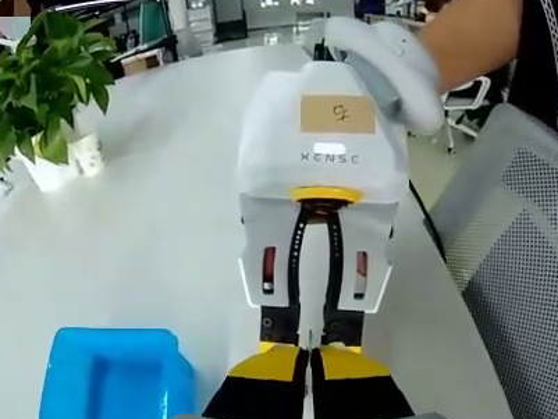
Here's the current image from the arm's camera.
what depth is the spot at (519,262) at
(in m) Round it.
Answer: The camera is 0.20 meters from the spot at (519,262).
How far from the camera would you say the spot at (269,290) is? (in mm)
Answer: Roughly 159 millimeters from the viewpoint.
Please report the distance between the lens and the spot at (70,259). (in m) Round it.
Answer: I'd estimate 0.32 meters.
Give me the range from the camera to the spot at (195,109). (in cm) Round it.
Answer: Approximately 67 centimeters.
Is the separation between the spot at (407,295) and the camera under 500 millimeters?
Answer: Yes.
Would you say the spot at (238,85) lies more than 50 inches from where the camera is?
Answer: No.
